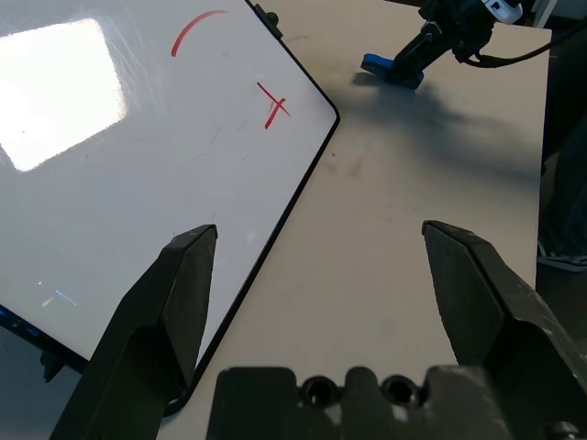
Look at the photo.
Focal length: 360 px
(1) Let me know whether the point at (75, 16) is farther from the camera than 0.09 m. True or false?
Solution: true
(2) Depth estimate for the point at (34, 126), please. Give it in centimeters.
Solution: 17.7
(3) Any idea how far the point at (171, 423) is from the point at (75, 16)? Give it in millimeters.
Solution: 229
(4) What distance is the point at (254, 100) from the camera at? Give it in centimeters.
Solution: 28.7
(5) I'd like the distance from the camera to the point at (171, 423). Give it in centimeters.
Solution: 17.1
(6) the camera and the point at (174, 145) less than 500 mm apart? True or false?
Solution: true
